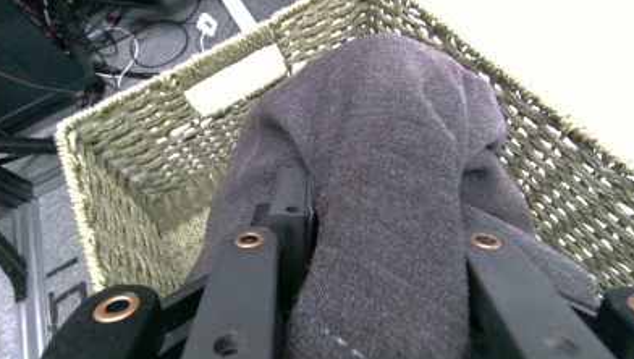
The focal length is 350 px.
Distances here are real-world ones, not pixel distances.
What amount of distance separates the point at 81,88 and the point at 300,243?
63.13 inches

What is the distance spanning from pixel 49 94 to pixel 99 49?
363 mm

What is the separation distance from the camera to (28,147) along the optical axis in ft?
3.610

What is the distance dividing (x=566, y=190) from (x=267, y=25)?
0.748 feet

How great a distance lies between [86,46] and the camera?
1.508m

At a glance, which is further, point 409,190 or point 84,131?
point 84,131

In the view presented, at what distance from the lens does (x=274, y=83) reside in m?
0.306

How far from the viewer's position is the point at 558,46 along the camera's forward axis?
0.351m

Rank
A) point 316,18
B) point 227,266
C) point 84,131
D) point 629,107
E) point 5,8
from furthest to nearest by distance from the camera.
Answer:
point 5,8, point 629,107, point 316,18, point 84,131, point 227,266

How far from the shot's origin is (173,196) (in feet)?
1.095

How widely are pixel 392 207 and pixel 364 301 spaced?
0.77 inches

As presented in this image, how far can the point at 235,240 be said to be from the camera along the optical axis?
0.075m

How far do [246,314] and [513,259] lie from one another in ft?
0.173

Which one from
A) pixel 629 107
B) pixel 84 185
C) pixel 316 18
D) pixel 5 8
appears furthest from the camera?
pixel 5 8

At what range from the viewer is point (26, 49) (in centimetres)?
118.0

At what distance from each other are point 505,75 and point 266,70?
18.3 cm

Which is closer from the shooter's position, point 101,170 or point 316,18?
point 101,170

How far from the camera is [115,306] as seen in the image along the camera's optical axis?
0.064 meters

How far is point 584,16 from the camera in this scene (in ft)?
1.196

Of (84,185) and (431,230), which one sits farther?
(84,185)

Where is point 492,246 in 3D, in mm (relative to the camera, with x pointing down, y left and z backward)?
(14, -37, -73)

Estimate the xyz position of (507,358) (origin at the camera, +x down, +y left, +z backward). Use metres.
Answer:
(0.028, -0.029, -0.053)

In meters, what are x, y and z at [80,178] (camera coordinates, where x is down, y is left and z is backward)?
(-0.001, 0.149, -0.221)
